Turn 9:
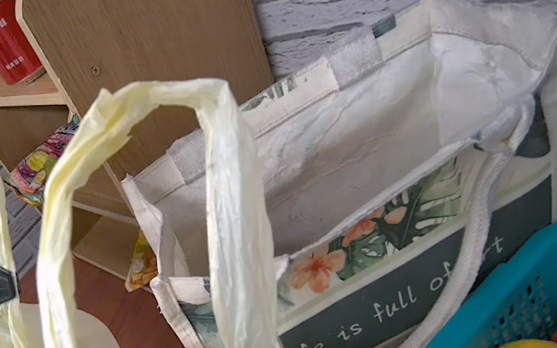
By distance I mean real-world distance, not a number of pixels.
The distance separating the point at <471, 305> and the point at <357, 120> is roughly 16.4 cm.
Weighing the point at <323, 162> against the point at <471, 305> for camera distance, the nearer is the point at <471, 305>.
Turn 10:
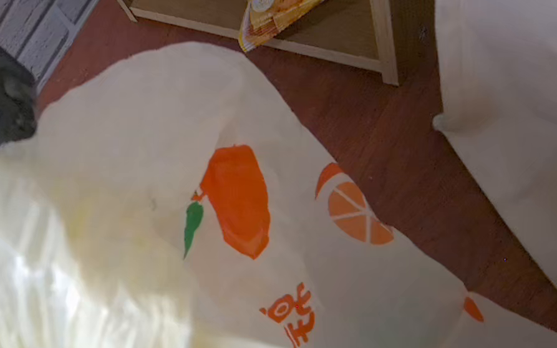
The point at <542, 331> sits 25.1 cm from the camera.
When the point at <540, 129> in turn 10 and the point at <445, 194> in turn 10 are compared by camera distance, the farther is the point at <445, 194> in turn 10.
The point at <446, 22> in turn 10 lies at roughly 23.4 cm from the camera.
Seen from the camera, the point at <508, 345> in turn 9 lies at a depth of 34.9 cm.
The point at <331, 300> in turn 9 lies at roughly 33.9 cm from the camera.
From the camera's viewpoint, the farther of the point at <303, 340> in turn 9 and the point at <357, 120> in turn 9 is the point at <357, 120> in turn 9.
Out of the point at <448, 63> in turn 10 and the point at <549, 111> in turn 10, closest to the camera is the point at <549, 111> in turn 10.
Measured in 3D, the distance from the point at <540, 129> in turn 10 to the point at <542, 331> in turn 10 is 9.2 cm.
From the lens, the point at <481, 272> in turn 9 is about 38.0 cm away.
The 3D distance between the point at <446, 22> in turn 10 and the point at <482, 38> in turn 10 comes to 1.7 cm.
